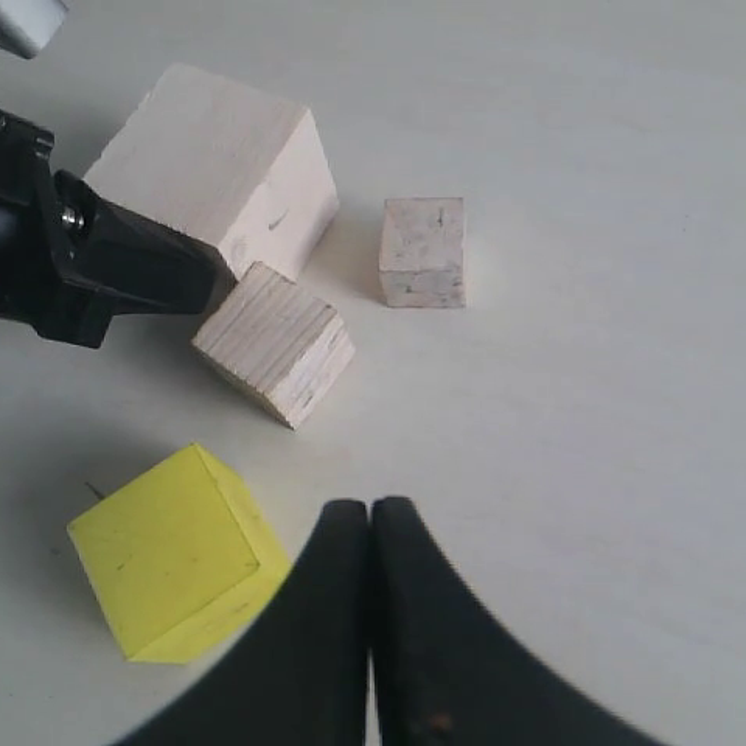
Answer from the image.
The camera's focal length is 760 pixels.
- Given the gripper's current pointing direction, how far ahead of the fingertips is the yellow cube at pixel 184,560 (m)?
- Estimated 0.148 meters.
- side-to-side offset of the large pale wooden cube at pixel 218,159 from fingertips
Give it in m.
- Something like 0.062 meters left.
- Gripper-to-yellow cube at pixel 184,560 alignment offset, please. Give it in m.
- Translate 0.067 meters left and 0.108 meters down.
- does the gripper need to shift left to line up with the small pale wooden cube at pixel 421,255
- no
- How far in front of the end effector tip, along its axis, is the large pale wooden cube at pixel 218,159 (m)?
- About 0.251 meters, forward only.
- In the wrist image, what vertical offset does the large pale wooden cube at pixel 218,159 have from the end effector's pointing axis (m)?
- 0.030 meters up.
